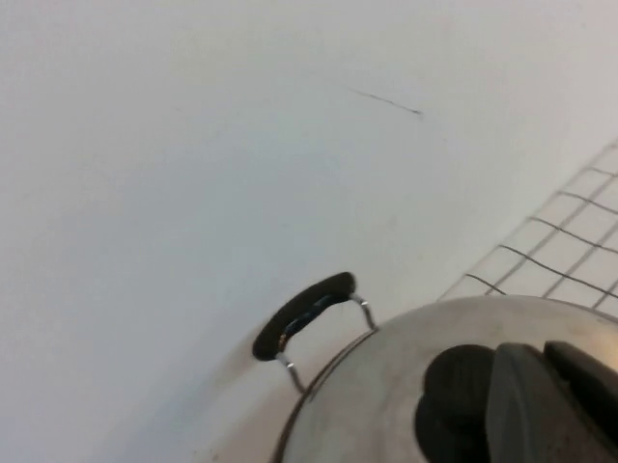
From the camera, how far is the point at (x=95, y=199)?
339 mm
How far into the scene is the point at (x=15, y=148), counting from the camera?
311 mm
Tell me the distance from the viewpoint to the point at (x=415, y=16).
405 mm
Report the point-to-point distance between the point at (x=15, y=148) and the point at (x=192, y=426).
232 mm
Range to the point at (x=171, y=411)?
414 mm
